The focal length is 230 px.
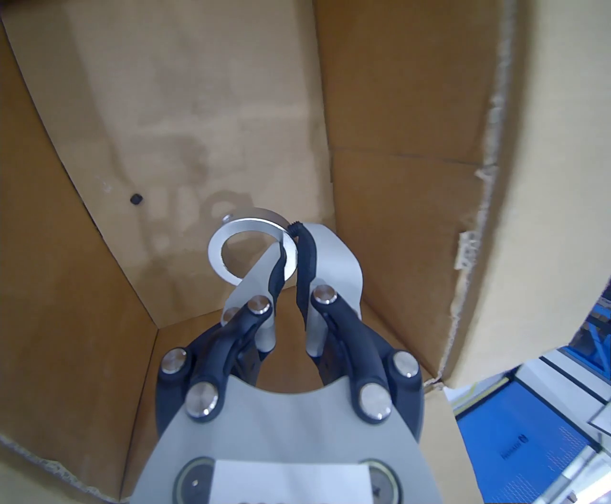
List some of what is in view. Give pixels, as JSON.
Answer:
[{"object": "metal ring", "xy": [215, 248]}]

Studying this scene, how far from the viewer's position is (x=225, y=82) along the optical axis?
172 mm

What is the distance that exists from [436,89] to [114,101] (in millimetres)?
206

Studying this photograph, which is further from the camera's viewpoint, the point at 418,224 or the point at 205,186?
the point at 205,186

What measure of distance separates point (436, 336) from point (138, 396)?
0.23 m

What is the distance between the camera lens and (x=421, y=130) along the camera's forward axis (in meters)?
0.11

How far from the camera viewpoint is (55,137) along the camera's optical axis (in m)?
0.15

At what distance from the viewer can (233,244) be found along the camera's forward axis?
22.9 centimetres

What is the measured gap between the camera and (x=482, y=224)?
99 millimetres

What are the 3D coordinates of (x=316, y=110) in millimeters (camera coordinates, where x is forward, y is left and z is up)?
(199, -19, 119)

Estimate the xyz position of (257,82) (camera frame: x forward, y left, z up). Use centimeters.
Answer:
(17.8, 3.0, 12.9)

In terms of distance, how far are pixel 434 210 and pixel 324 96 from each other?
0.463ft

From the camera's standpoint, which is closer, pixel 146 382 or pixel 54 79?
pixel 54 79

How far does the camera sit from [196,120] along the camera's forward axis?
0.18 m

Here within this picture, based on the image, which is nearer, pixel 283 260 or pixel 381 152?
pixel 283 260

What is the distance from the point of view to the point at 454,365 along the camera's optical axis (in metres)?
0.14

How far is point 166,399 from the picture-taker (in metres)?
0.06

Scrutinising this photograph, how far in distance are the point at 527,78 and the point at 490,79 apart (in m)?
0.01
